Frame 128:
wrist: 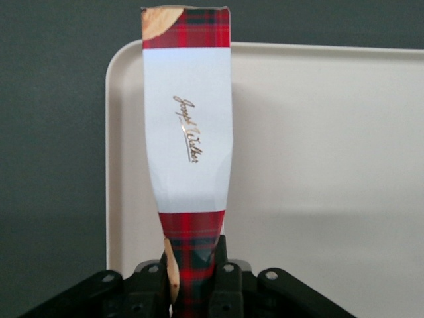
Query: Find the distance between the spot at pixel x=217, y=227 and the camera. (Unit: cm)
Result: 11.4cm
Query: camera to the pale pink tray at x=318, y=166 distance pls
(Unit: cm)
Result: 22.8cm
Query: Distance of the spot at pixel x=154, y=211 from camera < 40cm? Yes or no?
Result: Yes
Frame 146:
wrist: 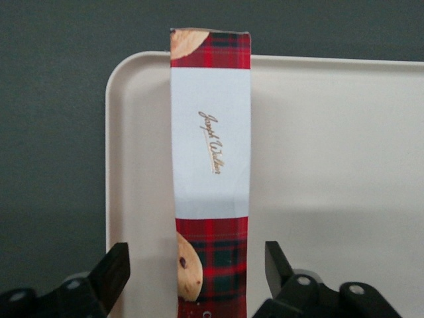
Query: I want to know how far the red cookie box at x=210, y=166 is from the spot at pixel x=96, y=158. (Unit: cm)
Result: 11.7cm
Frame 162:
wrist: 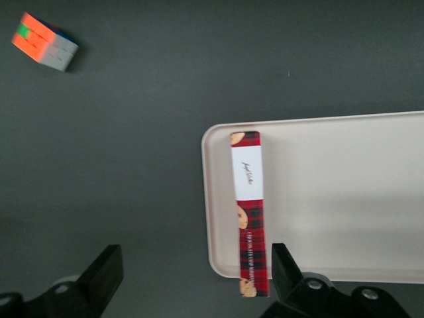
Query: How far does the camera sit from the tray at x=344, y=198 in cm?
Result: 39.6cm
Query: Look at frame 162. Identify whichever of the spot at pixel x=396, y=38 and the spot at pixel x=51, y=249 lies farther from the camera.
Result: The spot at pixel x=51, y=249
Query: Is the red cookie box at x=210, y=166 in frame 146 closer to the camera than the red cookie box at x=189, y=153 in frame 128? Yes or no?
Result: No
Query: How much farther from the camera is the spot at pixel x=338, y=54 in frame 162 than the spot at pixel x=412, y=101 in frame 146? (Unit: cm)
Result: 15.7cm
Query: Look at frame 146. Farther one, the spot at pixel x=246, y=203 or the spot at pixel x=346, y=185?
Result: The spot at pixel x=346, y=185
